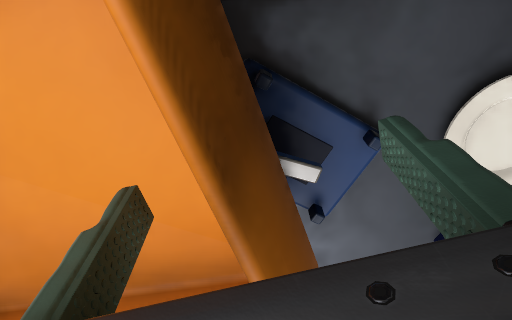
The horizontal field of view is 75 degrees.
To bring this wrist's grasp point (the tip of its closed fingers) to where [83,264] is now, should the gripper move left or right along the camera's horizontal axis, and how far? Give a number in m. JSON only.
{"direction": "left", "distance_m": 0.058}

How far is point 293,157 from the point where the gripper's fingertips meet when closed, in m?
0.066

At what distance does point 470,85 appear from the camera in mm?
256

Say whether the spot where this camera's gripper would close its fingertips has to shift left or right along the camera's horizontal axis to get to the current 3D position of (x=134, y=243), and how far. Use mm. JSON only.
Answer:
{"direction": "left", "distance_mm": 51}

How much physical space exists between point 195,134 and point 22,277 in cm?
29.8

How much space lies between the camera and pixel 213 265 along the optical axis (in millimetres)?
255

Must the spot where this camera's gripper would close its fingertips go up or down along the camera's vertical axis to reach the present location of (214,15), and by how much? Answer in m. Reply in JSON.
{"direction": "up", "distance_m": 0.069}

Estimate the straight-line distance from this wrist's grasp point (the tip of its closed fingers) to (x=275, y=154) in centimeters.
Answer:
4.4

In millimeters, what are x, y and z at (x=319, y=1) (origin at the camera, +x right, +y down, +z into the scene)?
(43, -108, 226)

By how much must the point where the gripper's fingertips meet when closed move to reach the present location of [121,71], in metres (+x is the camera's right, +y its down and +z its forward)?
(-0.076, -0.054, 0.032)

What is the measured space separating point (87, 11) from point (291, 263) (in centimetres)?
16.7

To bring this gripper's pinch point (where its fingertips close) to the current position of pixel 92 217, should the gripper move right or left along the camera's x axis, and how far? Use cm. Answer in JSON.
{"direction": "left", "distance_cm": 12.3}

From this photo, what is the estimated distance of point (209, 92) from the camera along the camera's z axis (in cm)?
12.1

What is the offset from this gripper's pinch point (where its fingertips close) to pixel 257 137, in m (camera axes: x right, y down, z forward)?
(0.000, -0.017, 0.014)

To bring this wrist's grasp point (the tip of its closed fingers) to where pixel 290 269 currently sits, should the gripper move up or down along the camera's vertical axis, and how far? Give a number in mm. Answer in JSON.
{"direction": "down", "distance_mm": 50}

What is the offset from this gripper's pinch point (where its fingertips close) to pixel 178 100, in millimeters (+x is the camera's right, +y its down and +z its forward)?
(-24, -23, -55)

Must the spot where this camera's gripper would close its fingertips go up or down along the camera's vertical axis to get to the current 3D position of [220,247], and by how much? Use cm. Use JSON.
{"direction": "down", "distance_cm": 5.9}

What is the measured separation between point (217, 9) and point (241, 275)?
0.617 ft

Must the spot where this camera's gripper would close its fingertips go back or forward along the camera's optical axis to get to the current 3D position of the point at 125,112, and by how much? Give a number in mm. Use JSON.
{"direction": "forward", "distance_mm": 45}

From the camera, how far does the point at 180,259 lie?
25.7 cm
